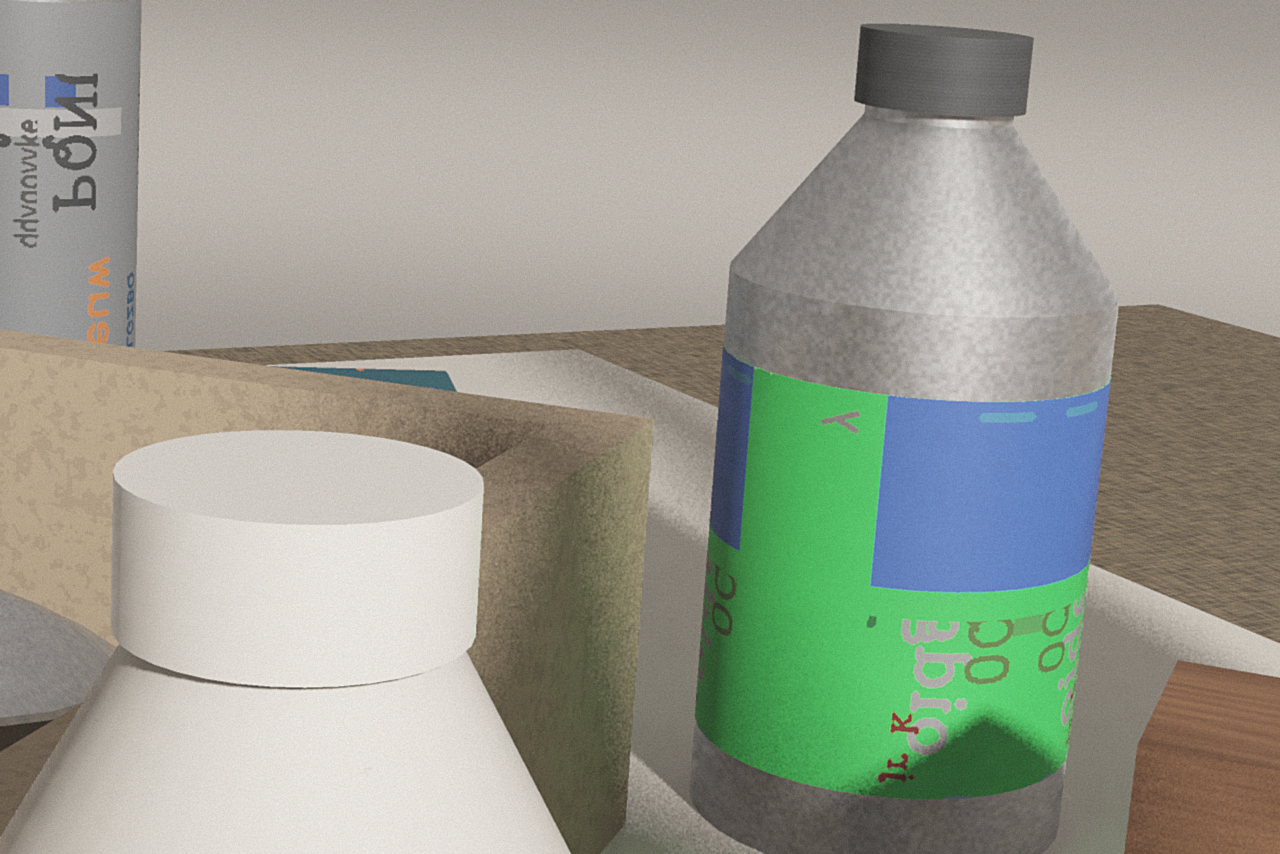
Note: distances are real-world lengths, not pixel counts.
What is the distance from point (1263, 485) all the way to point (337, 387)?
426.4cm

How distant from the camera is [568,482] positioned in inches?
14.54

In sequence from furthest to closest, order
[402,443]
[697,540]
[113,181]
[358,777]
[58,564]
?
[697,540]
[113,181]
[58,564]
[402,443]
[358,777]

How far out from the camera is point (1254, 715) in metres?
0.333

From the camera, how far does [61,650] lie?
1.263 feet

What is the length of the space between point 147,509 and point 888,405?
22.4cm

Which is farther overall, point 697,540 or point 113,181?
point 697,540

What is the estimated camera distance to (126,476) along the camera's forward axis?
19.1cm

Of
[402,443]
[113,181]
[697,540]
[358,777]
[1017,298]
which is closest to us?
[358,777]

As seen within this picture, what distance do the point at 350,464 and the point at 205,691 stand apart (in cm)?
2.4

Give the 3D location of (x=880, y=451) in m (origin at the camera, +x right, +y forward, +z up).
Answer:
(0.040, 0.396, -0.004)

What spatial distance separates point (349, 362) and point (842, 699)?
0.413 metres

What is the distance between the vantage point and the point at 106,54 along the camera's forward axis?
21.35 inches

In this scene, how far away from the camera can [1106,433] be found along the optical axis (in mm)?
4843

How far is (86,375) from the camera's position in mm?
427

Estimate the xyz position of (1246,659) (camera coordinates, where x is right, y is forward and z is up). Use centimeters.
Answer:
(13.9, 54.6, -5.3)

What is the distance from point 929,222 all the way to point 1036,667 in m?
0.080

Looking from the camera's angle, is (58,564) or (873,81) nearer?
(873,81)

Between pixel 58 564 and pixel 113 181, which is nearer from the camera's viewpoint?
pixel 58 564

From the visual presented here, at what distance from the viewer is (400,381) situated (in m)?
0.548

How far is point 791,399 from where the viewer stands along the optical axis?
0.402m

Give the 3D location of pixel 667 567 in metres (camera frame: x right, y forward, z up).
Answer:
(0.007, 0.586, -0.035)
